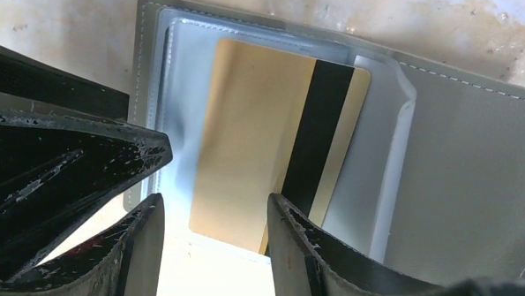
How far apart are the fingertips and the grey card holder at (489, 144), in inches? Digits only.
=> 3.9
